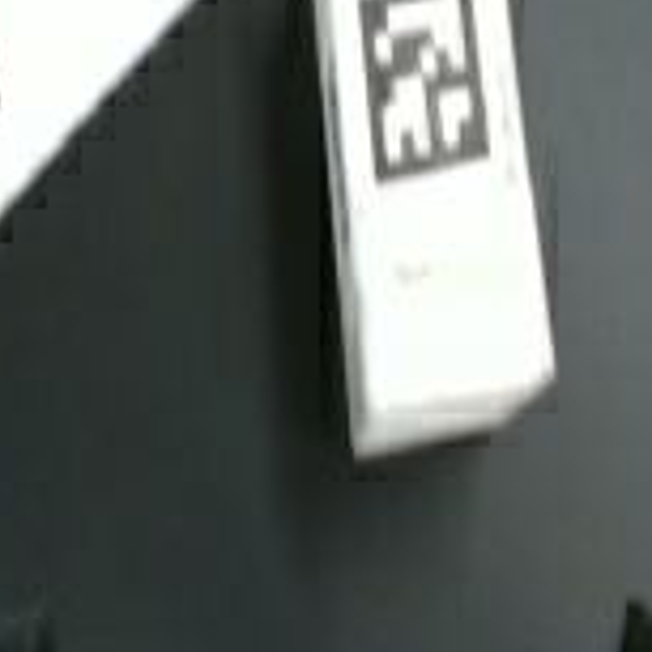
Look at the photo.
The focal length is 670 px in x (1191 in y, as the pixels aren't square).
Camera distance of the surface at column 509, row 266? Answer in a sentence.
The surface at column 509, row 266 has a depth from the camera of 0.110 m.
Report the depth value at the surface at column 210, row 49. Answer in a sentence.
The surface at column 210, row 49 appears at a camera distance of 0.145 m.
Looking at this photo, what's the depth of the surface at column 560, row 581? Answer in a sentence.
The distance between the camera and the surface at column 560, row 581 comes out to 0.134 m.
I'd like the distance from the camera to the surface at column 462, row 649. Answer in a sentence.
The surface at column 462, row 649 sits 0.132 m from the camera.
